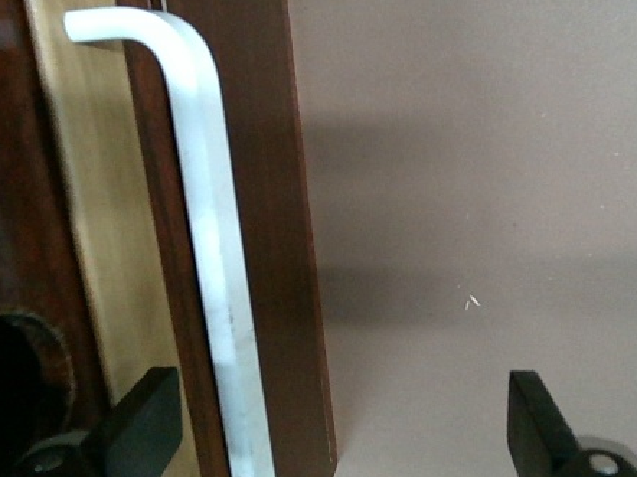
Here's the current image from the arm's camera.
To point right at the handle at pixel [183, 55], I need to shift 1.3 in left and 3.8 in up.
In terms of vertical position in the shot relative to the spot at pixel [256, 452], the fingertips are further up.
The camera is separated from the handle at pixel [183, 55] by 5.0 in.
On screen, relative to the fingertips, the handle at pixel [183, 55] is higher.
